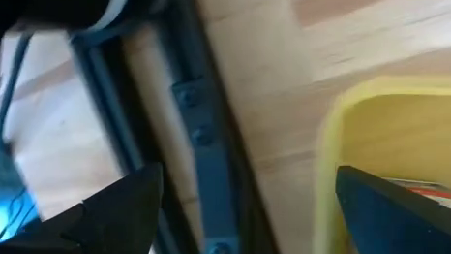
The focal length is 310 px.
Say whether the arm needs to shift left or right to align with the yellow bin at column 424, row 129. Reply in plain English.

To line up with the yellow bin at column 424, row 129, the gripper must shift right.

How far ahead of the fingertips is the yellow bin at column 424, row 129, measured along the gripper's pointing direction? (in inches) Reply in plain English.

For the fingertips to be even with the yellow bin at column 424, row 129, the arm must advance 1.6 inches.

